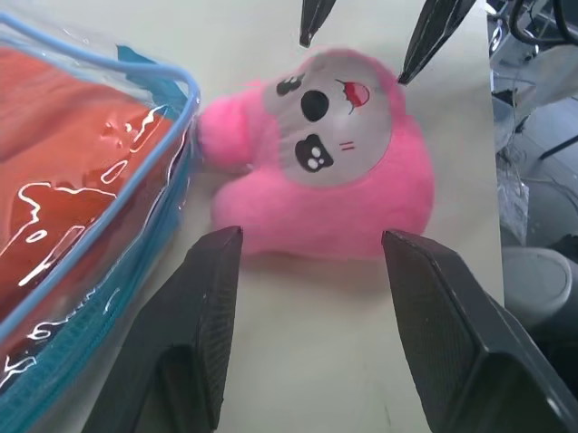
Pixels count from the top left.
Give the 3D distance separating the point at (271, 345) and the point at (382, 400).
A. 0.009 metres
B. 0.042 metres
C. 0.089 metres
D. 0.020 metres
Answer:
B. 0.042 metres
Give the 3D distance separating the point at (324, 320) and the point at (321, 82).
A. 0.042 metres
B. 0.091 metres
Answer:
B. 0.091 metres
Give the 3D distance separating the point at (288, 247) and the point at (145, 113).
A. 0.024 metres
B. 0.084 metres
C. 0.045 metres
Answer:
B. 0.084 metres
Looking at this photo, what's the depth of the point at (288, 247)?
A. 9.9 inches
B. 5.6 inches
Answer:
B. 5.6 inches
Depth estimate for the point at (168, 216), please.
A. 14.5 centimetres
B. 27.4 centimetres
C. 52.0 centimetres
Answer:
A. 14.5 centimetres
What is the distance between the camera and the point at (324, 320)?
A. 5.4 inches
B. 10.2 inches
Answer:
A. 5.4 inches
